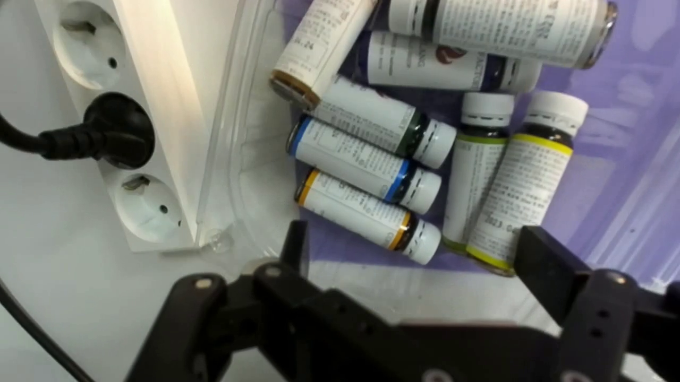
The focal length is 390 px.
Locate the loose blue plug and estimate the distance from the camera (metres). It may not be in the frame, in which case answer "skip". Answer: skip
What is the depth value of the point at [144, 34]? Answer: 0.190 metres
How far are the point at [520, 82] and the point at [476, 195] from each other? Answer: 0.051 metres
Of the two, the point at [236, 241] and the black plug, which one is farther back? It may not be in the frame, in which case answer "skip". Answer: the point at [236, 241]
